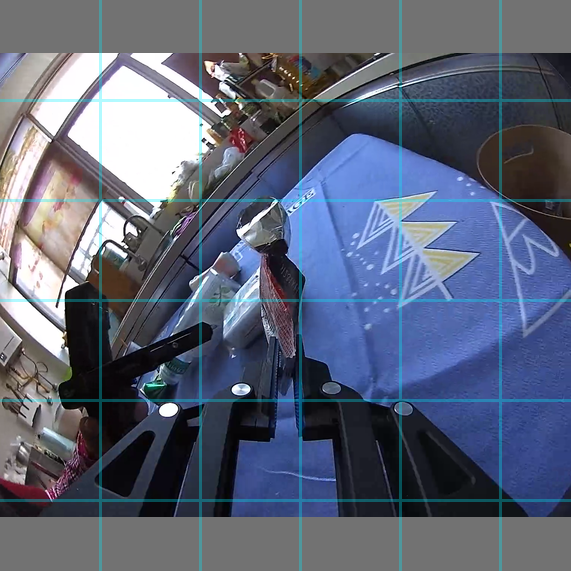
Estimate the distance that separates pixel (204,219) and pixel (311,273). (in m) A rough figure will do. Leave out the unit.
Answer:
0.62
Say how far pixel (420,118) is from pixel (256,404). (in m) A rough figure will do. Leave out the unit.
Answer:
0.69
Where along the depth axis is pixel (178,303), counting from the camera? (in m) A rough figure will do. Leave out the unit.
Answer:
0.87
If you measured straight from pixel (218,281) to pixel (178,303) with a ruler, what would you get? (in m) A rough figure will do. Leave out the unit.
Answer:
0.63
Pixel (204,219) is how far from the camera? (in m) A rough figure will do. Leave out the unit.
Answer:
0.77
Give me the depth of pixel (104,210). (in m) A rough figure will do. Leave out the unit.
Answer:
1.20
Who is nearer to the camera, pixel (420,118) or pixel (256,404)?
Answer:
pixel (256,404)
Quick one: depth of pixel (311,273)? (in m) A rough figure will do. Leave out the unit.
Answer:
0.28
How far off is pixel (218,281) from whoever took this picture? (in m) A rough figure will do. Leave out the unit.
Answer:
0.34
